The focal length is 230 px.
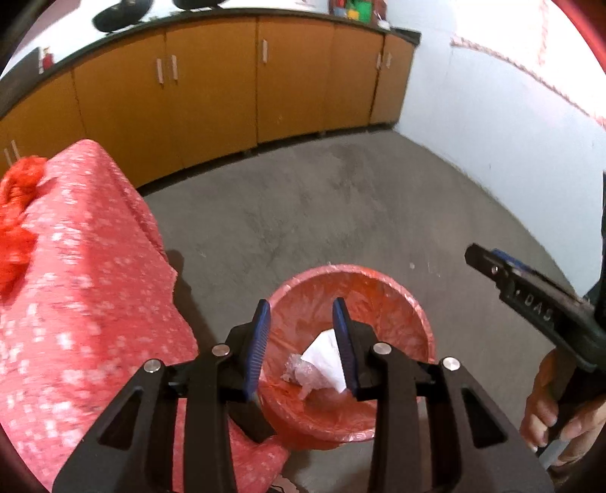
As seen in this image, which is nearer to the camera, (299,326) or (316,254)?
(299,326)

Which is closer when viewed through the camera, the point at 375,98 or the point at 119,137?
the point at 119,137

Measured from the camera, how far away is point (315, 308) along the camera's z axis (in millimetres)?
434

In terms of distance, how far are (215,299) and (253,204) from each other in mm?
416

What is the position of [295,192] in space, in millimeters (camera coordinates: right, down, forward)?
(-27, -220, 947)

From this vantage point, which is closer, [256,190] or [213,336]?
[213,336]

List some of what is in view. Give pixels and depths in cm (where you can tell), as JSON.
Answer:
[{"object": "red plastic bag", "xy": [19, 213]}, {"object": "white crumpled paper", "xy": [325, 357]}, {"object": "red plastic liner", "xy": [393, 303], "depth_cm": 37.6}, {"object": "red floral cloth", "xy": [75, 284]}, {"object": "white wall", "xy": [492, 132]}, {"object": "clear plastic wrapper", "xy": [299, 374]}]

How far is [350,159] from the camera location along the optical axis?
3.836 feet

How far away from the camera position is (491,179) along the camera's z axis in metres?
1.099

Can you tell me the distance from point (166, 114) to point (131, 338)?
91.2cm

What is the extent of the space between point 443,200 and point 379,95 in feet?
2.630

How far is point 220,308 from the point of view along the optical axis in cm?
60.9

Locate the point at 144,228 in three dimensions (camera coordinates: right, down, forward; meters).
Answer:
(-0.366, -0.040, 0.449)

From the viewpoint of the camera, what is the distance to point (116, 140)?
0.630 meters

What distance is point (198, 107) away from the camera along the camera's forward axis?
0.767 metres

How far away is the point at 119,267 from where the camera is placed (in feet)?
0.641

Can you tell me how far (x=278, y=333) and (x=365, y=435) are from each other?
8.49 inches

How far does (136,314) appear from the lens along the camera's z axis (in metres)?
0.180
